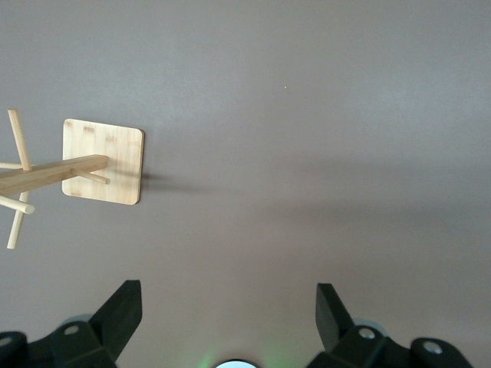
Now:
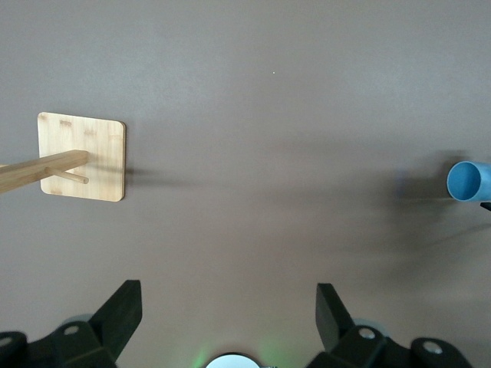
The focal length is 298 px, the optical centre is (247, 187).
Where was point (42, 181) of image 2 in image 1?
[63, 183]
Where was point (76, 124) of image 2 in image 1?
[98, 130]
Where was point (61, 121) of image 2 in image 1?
[85, 127]
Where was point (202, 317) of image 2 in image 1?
[208, 321]
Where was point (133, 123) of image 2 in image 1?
[152, 130]
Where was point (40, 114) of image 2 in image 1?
[66, 120]
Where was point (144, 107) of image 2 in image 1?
[162, 116]
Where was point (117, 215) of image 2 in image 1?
[132, 218]
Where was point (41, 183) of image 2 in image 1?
[62, 185]
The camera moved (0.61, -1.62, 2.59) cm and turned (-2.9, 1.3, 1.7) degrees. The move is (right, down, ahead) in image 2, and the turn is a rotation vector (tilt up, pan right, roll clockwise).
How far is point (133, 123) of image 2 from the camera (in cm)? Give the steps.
Same point in image 1: (152, 130)
Lens distortion: small
Without the rotation = (152, 130) rotated by (2.9, -1.3, -1.7) degrees = (142, 117)
Shift in x = 142 - 133 = 9 px, too small to triangulate
Depth by eye: about 57.1 cm
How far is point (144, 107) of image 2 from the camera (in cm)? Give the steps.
Same point in image 1: (162, 116)
Lens distortion: small
Without the rotation = (162, 116) rotated by (2.9, -1.3, -1.7) degrees = (151, 102)
Shift in x = 151 - 144 = 7 px, too small to triangulate
Depth by eye: about 56.5 cm
